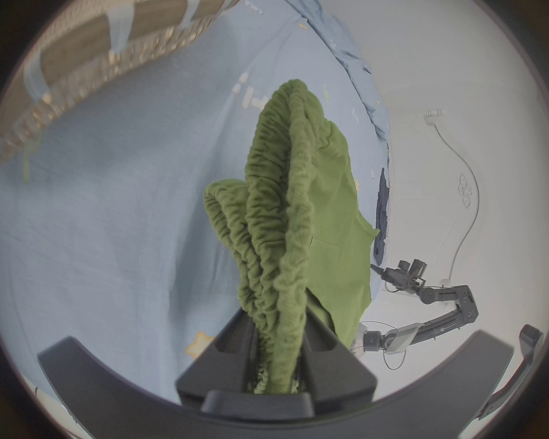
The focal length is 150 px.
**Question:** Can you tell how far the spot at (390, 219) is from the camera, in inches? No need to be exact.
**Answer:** 33 in

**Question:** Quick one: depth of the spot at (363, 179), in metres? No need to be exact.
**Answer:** 0.39 m

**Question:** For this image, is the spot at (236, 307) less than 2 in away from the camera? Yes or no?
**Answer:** no

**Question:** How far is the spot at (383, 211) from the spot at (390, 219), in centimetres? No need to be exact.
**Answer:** 39 cm

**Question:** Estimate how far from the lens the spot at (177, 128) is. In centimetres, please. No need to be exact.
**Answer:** 8 cm

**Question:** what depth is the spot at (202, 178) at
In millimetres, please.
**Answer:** 100 mm

